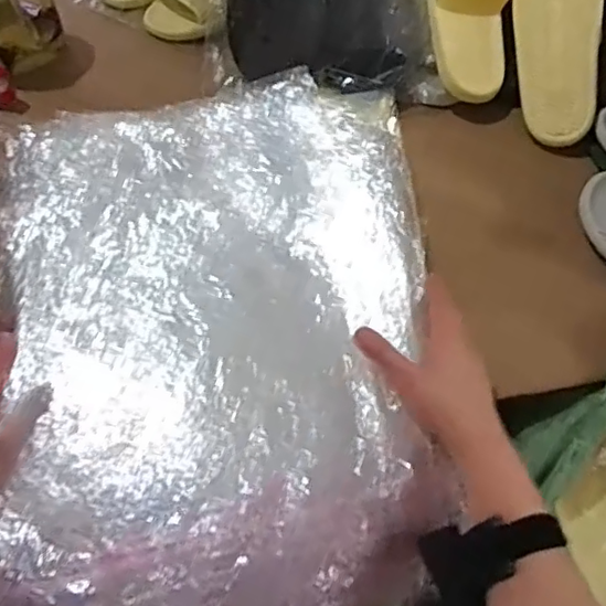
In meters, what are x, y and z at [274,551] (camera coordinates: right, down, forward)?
(-0.016, 0.171, 0.504)

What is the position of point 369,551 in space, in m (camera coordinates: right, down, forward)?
(0.053, 0.178, 0.513)

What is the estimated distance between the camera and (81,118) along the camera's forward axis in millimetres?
640

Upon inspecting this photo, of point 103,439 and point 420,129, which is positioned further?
point 420,129

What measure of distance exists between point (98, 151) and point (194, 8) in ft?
1.101

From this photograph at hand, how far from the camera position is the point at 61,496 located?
1.696ft

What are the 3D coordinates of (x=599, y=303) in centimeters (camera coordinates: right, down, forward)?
(29.9, 0.0, 62.6)

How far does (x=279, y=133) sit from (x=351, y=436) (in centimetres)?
31.5

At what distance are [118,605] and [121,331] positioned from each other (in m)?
0.193

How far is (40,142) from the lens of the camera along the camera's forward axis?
62.1 centimetres

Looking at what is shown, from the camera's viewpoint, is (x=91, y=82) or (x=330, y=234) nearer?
(x=330, y=234)

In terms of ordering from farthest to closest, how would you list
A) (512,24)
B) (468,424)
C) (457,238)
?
(512,24)
(457,238)
(468,424)

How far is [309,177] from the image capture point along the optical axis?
64.3 cm

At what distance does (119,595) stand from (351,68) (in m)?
0.561

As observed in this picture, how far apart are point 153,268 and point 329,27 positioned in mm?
361

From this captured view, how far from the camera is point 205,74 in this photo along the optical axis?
2.513ft

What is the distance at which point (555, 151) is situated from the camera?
74.9cm

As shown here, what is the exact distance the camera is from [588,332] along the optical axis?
611 mm

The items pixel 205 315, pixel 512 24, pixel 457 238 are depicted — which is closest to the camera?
pixel 205 315

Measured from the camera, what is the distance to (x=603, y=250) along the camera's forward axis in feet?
2.138

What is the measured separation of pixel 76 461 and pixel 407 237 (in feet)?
1.072

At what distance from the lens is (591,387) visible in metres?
0.604
